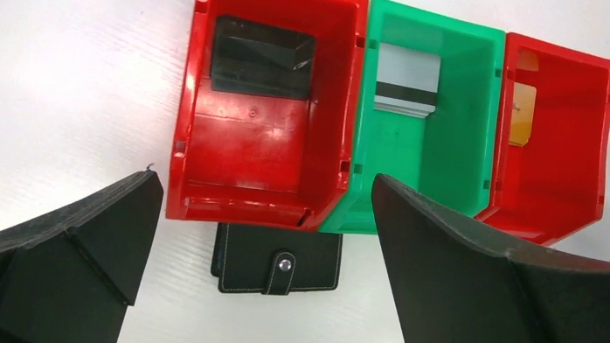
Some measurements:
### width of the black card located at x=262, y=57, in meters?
0.058

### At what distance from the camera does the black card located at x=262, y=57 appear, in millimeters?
320

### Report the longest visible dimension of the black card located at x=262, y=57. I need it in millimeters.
86

